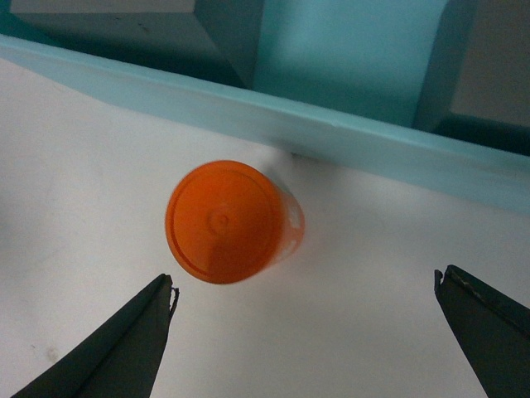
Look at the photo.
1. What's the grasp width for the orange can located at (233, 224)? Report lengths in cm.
4.8
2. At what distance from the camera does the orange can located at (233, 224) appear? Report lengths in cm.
12.3
